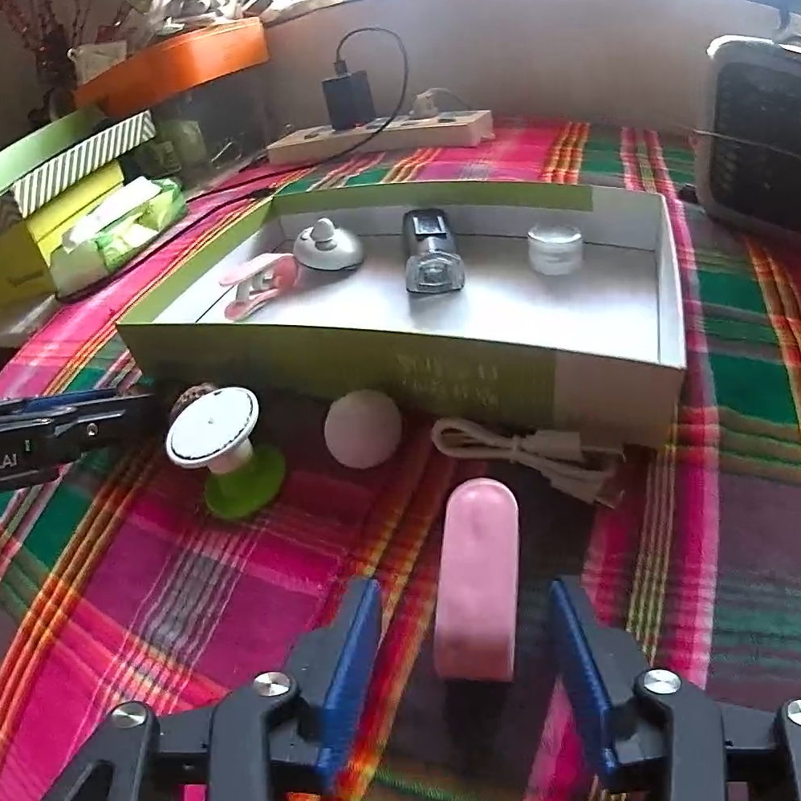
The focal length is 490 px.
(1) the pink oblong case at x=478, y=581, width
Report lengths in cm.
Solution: 1.8 centimeters
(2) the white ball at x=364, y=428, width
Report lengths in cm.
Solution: 2.5 centimeters
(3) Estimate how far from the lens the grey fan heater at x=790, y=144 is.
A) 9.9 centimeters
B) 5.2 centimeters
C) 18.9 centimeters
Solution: C)
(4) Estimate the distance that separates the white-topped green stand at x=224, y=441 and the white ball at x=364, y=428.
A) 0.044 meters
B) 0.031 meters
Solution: A)
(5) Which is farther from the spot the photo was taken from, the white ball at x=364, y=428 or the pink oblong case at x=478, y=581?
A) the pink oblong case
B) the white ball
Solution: B)
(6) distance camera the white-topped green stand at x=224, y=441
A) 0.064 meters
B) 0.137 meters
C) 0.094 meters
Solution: B)
